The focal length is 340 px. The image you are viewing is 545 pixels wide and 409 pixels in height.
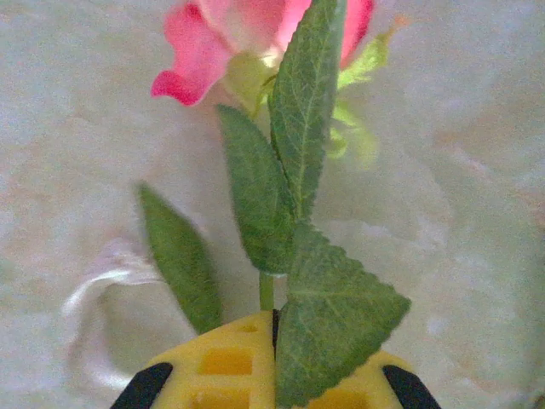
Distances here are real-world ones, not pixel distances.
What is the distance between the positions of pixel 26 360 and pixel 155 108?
0.110 m

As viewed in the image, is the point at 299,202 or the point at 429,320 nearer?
the point at 299,202

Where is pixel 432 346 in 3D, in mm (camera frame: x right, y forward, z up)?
(54, 113, -48)

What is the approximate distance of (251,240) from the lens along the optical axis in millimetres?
99

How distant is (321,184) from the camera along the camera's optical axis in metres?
0.119

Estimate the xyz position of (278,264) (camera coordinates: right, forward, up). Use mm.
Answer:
(2, 96, -17)

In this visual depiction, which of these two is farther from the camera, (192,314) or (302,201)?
(192,314)

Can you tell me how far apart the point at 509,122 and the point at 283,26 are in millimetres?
84

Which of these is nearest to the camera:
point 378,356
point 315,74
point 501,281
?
point 378,356

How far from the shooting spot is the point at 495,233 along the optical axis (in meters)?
0.112

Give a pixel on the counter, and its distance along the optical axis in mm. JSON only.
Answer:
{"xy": [476, 213], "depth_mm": 113}

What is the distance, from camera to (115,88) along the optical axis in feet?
0.424

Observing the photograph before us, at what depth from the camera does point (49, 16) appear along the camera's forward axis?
133 millimetres

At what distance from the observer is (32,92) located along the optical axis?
13.3 centimetres

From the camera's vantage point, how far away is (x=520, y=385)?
0.110 metres

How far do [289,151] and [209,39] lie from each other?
5.9cm

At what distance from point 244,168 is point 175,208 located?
0.039 m

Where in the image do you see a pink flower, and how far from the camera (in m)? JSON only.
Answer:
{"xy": [200, 51], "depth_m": 0.121}

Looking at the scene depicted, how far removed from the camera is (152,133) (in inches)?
4.99
